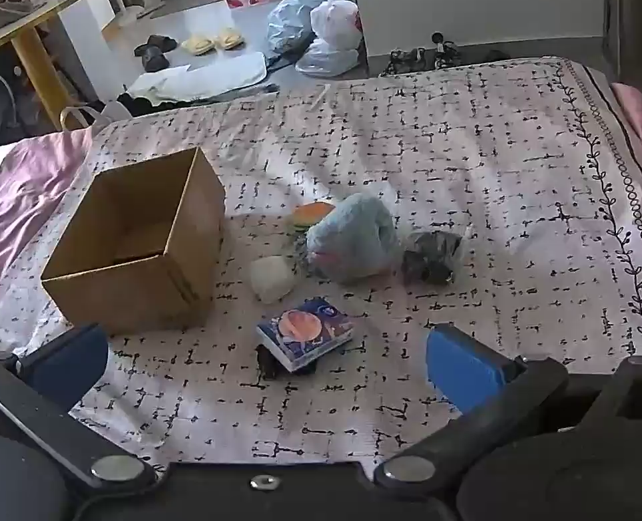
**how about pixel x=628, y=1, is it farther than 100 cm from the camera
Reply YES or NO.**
NO.

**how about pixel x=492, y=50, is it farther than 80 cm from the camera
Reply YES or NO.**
YES.

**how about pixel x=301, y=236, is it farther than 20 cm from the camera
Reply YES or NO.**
YES.

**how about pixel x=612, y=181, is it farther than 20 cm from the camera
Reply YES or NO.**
YES.

